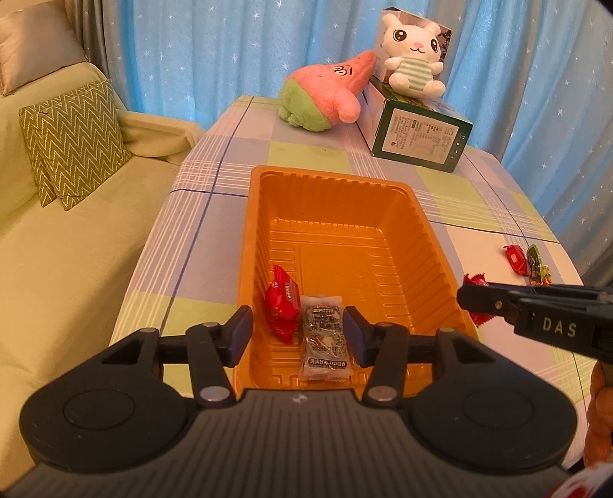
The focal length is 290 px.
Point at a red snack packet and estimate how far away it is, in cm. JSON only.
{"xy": [282, 302], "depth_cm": 23.2}
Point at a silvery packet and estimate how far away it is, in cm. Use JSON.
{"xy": [325, 337], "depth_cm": 24.9}
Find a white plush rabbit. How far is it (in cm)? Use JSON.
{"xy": [411, 58], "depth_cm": 43.2}
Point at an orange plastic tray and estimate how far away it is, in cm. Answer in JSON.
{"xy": [253, 246], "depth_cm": 25.6}
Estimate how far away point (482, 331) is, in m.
0.298
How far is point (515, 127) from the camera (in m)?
0.688
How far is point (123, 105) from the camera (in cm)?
100.5
